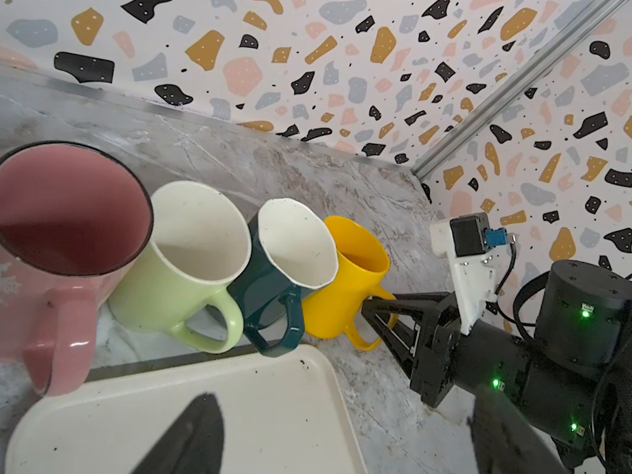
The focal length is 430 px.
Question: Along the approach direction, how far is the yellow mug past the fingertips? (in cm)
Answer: roughly 25.9 centimetres

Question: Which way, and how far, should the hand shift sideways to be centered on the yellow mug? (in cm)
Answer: right by 0.6 centimetres

